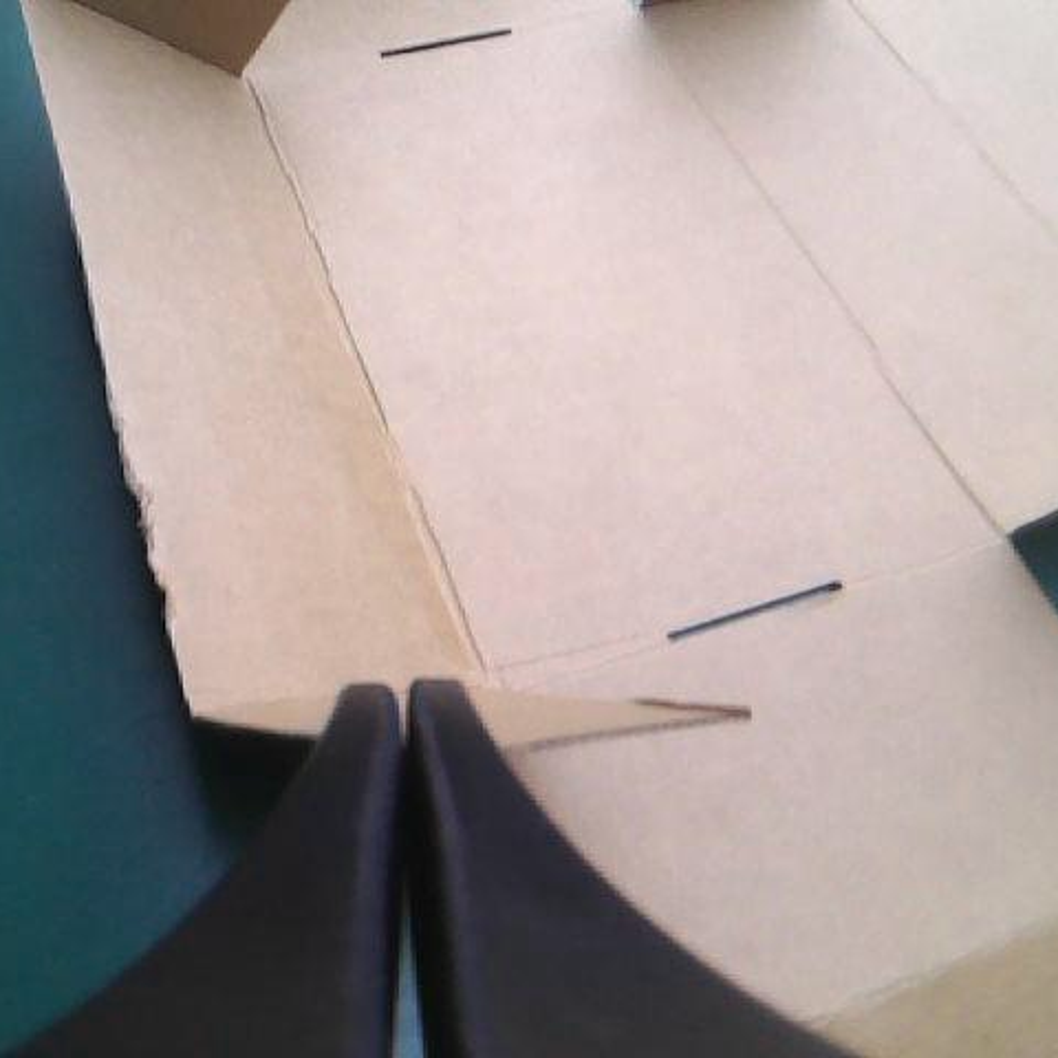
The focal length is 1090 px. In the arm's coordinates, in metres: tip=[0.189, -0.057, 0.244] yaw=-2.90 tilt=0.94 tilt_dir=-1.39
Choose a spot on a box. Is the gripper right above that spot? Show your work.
Box: pixel (627, 331)
Spot straight below the gripper: (356, 999)
Gap right in the image ≈ 0.094 m
Gap up in the image ≈ 0.206 m
Image right, in the arm's axes = (cos(yaw), sin(yaw)) = (cos(-2.90), sin(-2.90)) = (-0.971, -0.239)
Image up, in the arm's axes = (-sin(yaw), cos(yaw)) = (0.239, -0.971)
Move = gap right × image right + gap up × image up = 0.094 × (-0.971, -0.239) + 0.206 × (0.239, -0.971) = (-0.042, -0.222) m
Goal = tip + move = (0.189, -0.057) + (-0.042, -0.222) = (0.147, -0.279) m
Distance to move = √((-0.042)² + (-0.222)²) = 0.226 m
Lined up (within 0.02 m)? 0.226 ≥ 0.02, so no
